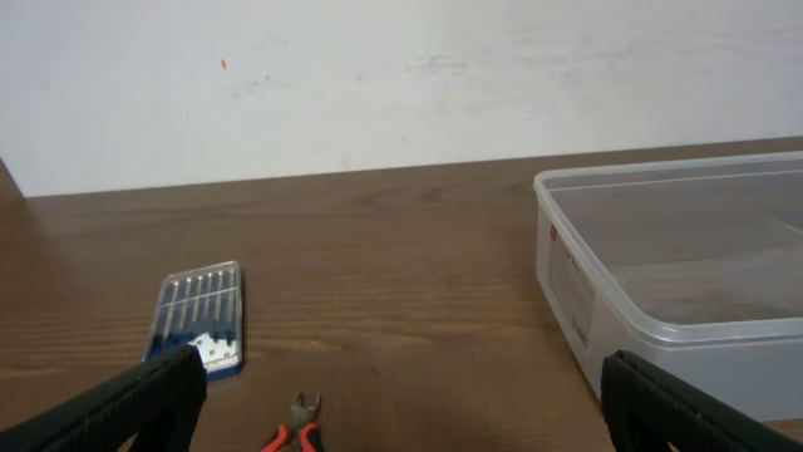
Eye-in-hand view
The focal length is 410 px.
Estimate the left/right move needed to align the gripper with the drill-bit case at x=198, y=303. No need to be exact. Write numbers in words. Left by one hundred eighty-five millimetres
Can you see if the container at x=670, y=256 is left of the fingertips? No
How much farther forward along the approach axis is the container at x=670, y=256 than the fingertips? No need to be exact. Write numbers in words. Two hundred fifty-nine millimetres
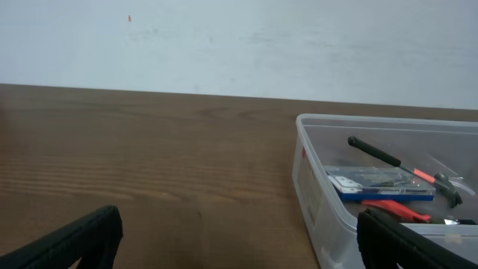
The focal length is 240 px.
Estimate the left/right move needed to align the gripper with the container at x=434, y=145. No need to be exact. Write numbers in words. Right by two hundred ninety-seven millimetres
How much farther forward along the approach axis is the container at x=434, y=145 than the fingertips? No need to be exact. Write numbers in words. Two hundred fifty-four millimetres
